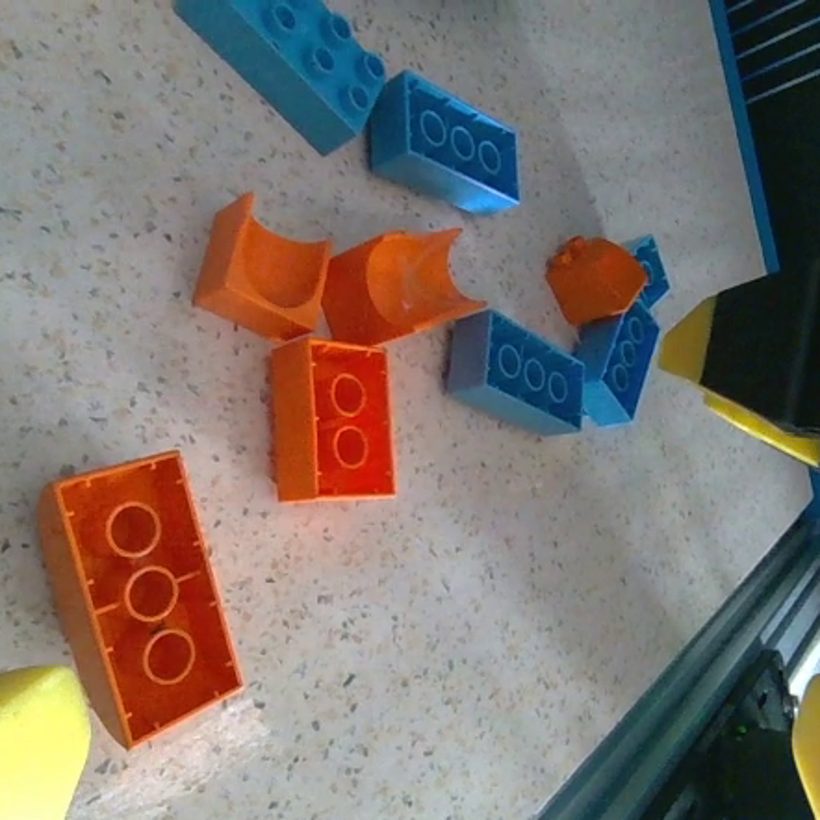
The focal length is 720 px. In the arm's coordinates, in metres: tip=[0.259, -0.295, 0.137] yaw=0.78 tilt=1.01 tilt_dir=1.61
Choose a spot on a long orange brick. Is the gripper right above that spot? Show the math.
Long orange brick: at (141, 594)
Where the gripper would land: (107, 656)
Gap right in the picture ≈ 0.008 m
Gap up in the picture ≈ 0.013 m
Picture right, in the arm's axes = (cos(yaw), sin(yaw)) = (cos(0.78), sin(0.78)) = (0.711, 0.703)
Picture up, in the arm's axes = (-sin(yaw), cos(yaw)) = (-0.703, 0.711)
Move = gap right * picture right + gap up * picture up = 0.008 * (0.711, 0.703) + 0.013 * (-0.703, 0.711) = (-0.003, 0.015) m
Goal = tip + move = (0.259, -0.295) + (-0.003, 0.015) = (0.256, -0.280) m
Distance to move = sqrt((-0.003)^2 + 0.015^2) = 0.015 m
Lined up (within 0.02 m)? 0.015 < 0.02, so yes
